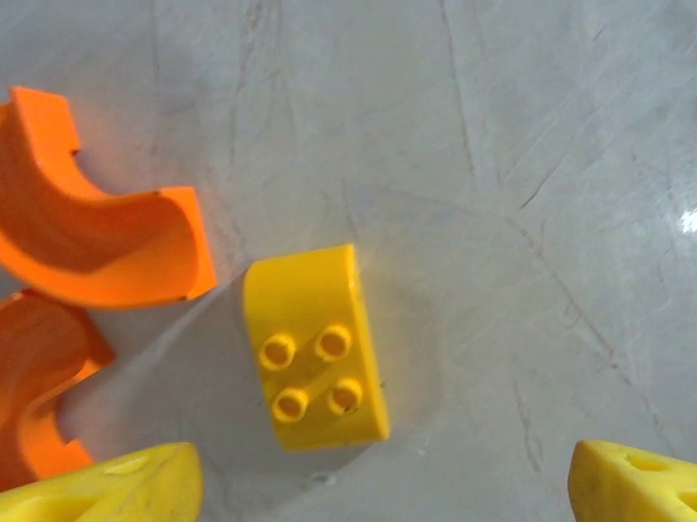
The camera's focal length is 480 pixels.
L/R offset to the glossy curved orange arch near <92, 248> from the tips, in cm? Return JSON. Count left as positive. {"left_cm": 8.7}
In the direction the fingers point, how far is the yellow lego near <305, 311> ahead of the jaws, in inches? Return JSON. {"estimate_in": 1.9}
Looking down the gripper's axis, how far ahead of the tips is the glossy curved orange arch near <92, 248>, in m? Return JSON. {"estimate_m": 0.065}
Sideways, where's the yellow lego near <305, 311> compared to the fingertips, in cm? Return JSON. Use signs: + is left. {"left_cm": 2.1}
